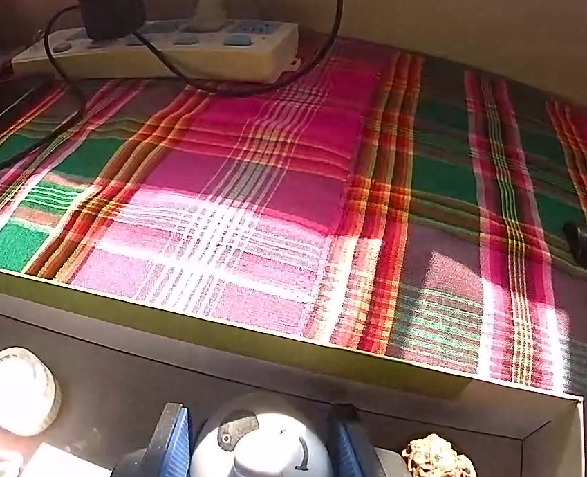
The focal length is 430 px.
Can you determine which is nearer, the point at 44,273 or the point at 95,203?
the point at 44,273

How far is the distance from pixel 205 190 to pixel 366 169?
8.4cm

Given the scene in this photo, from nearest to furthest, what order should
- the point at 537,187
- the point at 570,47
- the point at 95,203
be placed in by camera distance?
the point at 95,203, the point at 537,187, the point at 570,47

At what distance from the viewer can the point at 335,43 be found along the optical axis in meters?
0.352

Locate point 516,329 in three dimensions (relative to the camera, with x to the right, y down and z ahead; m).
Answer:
(0.092, 0.033, 0.155)

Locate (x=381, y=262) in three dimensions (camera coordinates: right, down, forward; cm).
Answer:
(3.7, 0.9, 17.5)

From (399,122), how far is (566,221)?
11.8cm

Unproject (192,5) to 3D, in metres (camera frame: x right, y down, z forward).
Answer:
(-0.093, -0.237, 0.373)

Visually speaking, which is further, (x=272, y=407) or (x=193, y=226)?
(x=193, y=226)

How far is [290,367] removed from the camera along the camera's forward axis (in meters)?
0.116

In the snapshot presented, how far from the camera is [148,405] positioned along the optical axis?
0.126 metres

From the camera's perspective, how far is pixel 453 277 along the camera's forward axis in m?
0.172

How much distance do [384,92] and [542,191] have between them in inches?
5.05

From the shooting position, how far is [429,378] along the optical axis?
0.105 m

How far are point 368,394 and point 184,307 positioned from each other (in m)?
0.077

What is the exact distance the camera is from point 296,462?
0.313ft

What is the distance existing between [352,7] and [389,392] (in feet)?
1.131

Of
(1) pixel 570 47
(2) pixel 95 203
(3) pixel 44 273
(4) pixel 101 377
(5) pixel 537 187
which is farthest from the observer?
(1) pixel 570 47

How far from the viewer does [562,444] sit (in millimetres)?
96

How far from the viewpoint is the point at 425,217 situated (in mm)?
197

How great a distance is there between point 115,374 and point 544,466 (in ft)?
0.479

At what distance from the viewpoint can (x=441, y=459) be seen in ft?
0.316

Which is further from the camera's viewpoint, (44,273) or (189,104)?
(189,104)
